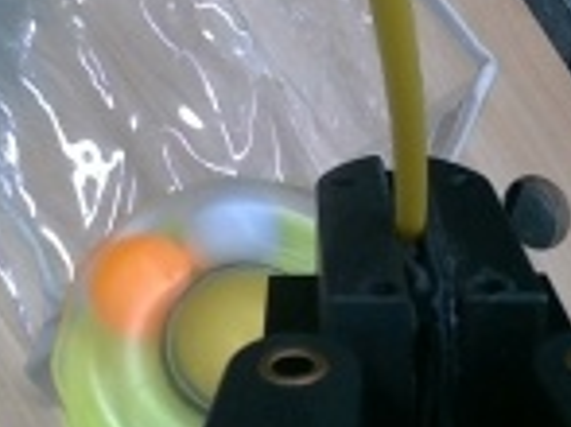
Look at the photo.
| depth at the surface at (102,9) | 49.4 cm |
| the surface at (13,409) distance from lens | 43.9 cm |
| the surface at (522,184) z-depth | 53.9 cm |
| nearer of the surface at (293,401) and the surface at (557,79) | the surface at (293,401) |
| the surface at (99,164) range from camera | 47.5 cm |
| the surface at (130,207) distance from viewpoint | 47.4 cm |
